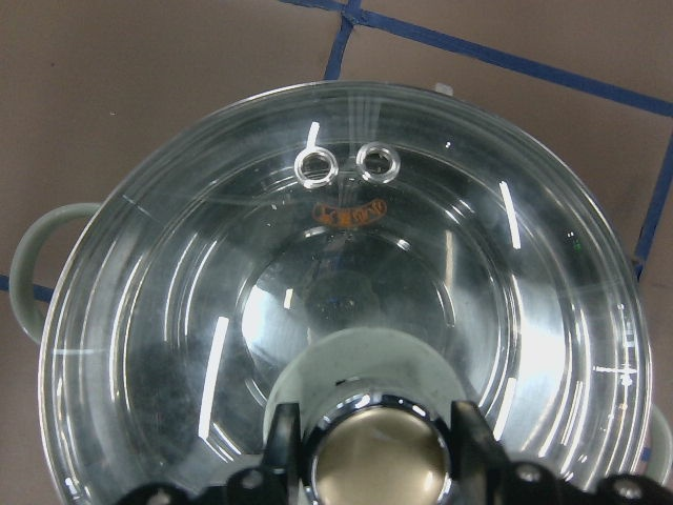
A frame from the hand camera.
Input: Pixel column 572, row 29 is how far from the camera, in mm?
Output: Around 330 mm.
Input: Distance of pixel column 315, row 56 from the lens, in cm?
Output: Around 33 cm.
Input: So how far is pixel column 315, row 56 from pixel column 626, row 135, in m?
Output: Approximately 0.22 m.
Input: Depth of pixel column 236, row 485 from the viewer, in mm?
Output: 108 mm or so.
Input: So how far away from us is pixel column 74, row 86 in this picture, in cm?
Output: The depth is 33 cm.
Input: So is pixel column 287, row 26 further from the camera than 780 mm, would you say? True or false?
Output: False
